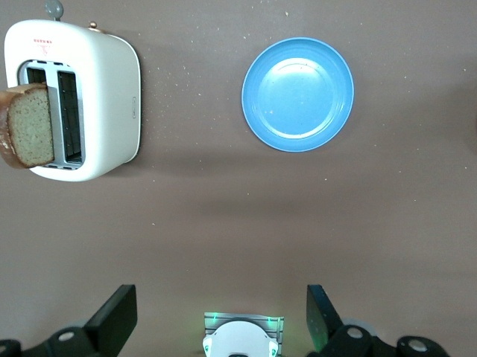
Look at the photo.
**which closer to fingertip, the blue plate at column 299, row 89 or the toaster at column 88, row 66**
toaster

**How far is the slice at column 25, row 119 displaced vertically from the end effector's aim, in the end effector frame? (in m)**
up by 0.124

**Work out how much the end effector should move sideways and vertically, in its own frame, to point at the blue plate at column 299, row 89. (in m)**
right by 0.116 and up by 0.198

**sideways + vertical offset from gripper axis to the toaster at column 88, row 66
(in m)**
left by 0.195 and up by 0.197

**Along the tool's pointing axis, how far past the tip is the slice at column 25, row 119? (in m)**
0.211

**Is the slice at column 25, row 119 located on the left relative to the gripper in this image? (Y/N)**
Y

